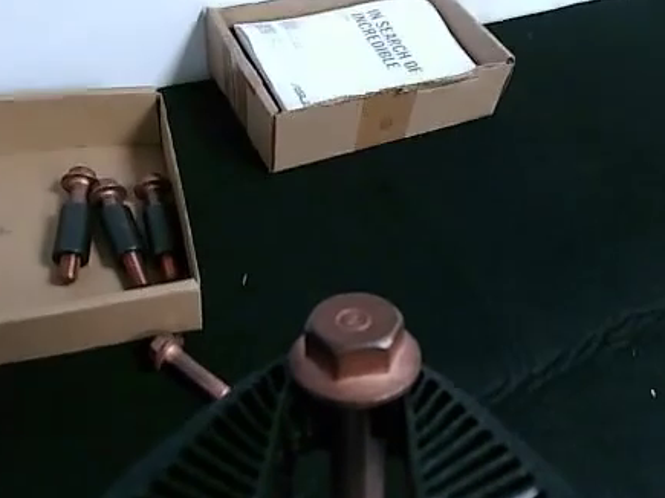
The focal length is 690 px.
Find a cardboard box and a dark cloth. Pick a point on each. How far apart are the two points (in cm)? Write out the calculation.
Cardboard box: at (349, 124), depth ≈ 44.4 cm
Dark cloth: at (586, 249), depth ≈ 45.3 cm
Offset in the image plane ≈ 17.4 cm
Depth offset = 45.3 - 44.4 = 0.9 cm
Distance = √(offset in the image plane² + depth offset²) = √(17.4² + 0.9²) = 17.4 cm
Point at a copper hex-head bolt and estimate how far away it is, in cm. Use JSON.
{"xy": [355, 358], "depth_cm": 10.9}
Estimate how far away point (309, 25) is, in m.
0.477
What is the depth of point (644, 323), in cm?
42.5
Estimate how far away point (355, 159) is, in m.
0.463
